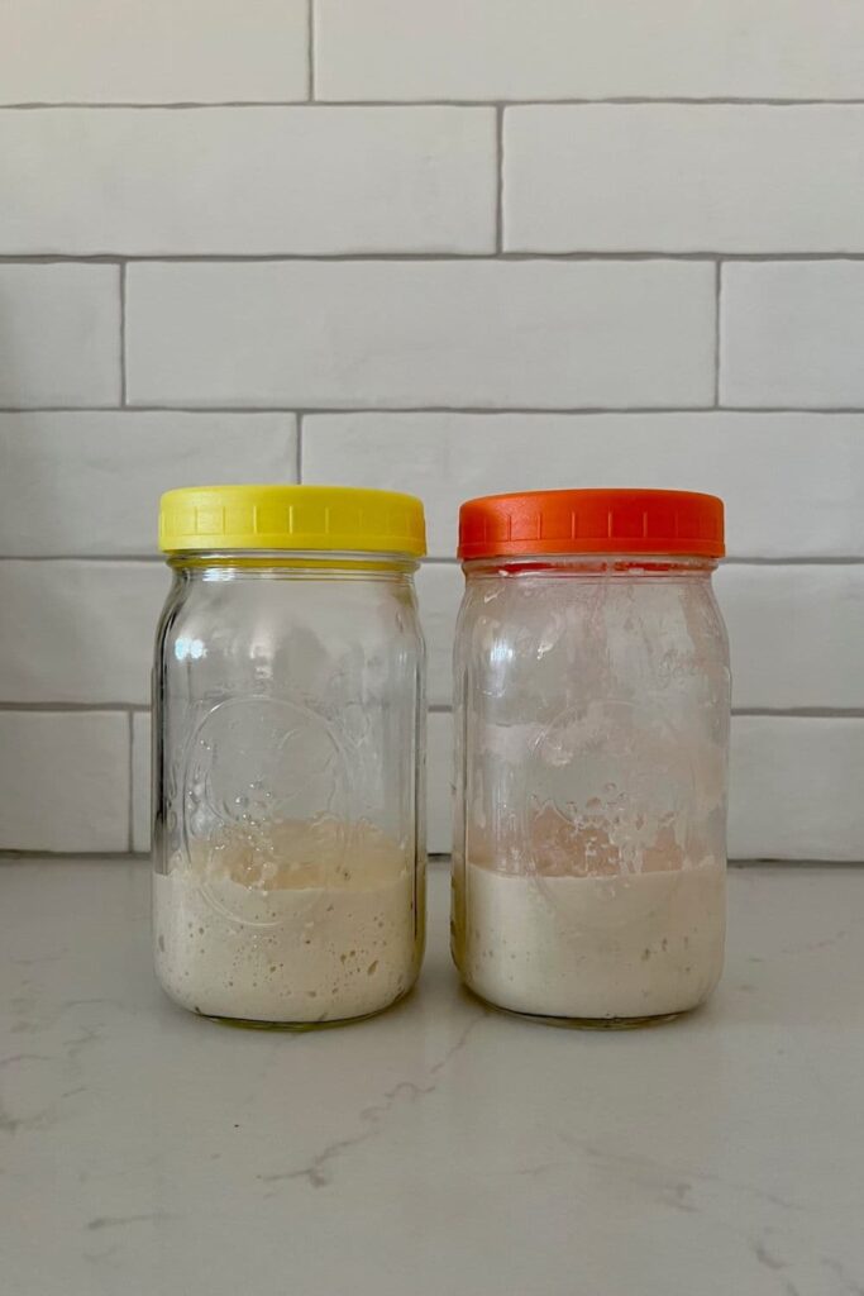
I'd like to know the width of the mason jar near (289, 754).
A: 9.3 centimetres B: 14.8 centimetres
A: 9.3 centimetres
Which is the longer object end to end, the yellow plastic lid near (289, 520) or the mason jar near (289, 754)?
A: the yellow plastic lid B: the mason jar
B: the mason jar
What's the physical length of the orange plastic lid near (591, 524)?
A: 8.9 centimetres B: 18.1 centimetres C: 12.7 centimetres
A: 8.9 centimetres
